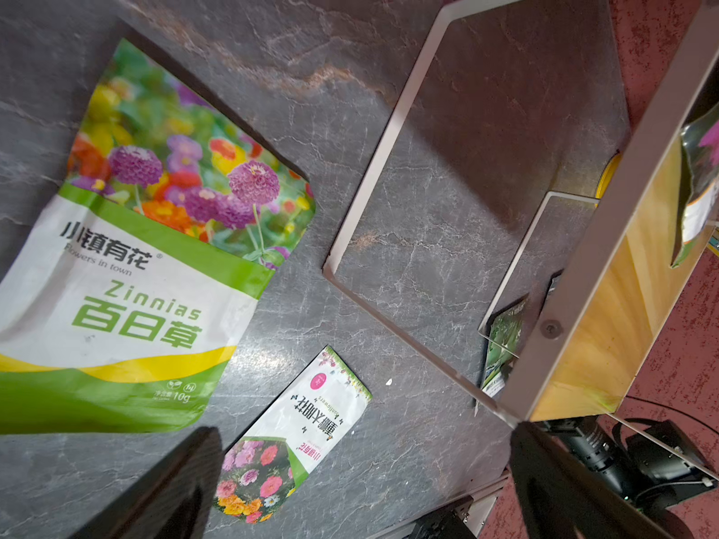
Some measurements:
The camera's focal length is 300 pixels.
The camera is separated from the shelf located at 613,280 by 12 cm.
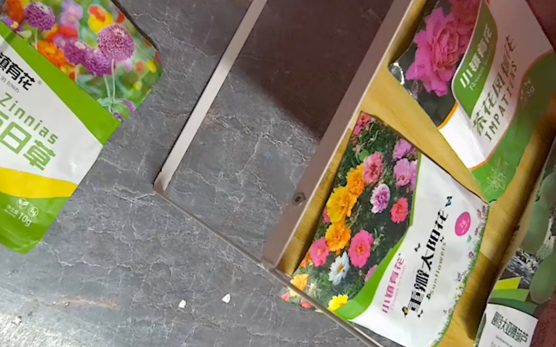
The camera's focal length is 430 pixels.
The camera is separated from the green zinnia bag located at 23,101 by 26 cm.
